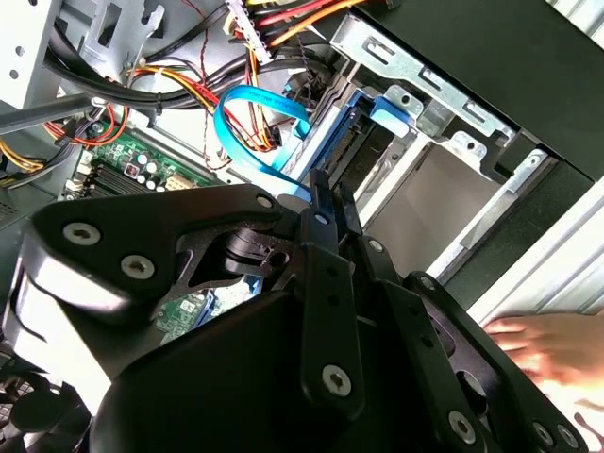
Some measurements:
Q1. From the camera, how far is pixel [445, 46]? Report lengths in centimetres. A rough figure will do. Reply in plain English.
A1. Depth: 13 centimeters.

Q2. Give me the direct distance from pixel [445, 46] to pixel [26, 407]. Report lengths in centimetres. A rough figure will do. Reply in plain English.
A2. 39 centimeters or so.

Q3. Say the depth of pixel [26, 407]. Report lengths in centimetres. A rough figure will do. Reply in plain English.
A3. The depth is 31 centimeters.

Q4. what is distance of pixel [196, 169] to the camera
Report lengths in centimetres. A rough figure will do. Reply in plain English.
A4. Approximately 32 centimeters.

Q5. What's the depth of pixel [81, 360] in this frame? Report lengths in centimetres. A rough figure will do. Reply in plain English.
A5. It's roughly 7 centimeters from the lens.

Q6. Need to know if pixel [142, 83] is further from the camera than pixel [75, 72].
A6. yes

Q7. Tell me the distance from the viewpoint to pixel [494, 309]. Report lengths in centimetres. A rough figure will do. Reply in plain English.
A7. 39 centimeters or so.

